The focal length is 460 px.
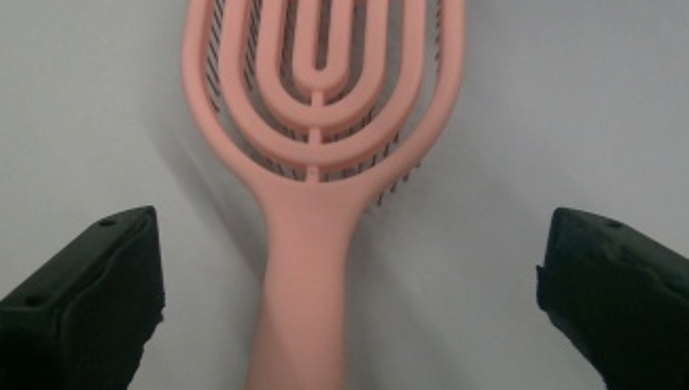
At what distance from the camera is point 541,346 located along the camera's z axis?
0.445ft

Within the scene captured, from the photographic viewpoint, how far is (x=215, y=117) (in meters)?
0.113

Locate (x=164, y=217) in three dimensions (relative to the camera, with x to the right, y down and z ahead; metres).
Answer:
(-0.054, 0.007, 0.134)

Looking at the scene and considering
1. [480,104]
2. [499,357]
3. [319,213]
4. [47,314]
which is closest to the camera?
[47,314]

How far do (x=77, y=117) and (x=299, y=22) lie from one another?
7.9cm

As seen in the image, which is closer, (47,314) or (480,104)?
(47,314)

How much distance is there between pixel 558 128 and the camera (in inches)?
6.07

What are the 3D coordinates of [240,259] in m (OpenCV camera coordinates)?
(-0.031, 0.019, 0.134)

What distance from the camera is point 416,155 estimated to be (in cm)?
11.2

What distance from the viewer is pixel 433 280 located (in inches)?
5.40

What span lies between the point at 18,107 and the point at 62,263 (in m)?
0.101

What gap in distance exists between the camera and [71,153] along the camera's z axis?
0.136 meters

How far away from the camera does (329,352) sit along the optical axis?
99 mm

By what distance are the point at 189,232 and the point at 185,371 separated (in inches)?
1.56

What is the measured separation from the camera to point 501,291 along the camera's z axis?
0.454 ft

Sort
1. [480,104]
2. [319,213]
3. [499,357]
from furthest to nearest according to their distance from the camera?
[480,104], [499,357], [319,213]

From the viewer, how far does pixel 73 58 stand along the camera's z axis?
0.145 m

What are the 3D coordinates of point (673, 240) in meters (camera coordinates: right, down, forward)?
(0.100, 0.014, 0.148)

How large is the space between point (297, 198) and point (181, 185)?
47 millimetres

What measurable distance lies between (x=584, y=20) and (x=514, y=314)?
0.346 ft

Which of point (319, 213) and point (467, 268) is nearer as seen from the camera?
point (319, 213)

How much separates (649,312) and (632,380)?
12 mm

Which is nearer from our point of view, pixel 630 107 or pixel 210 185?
pixel 210 185
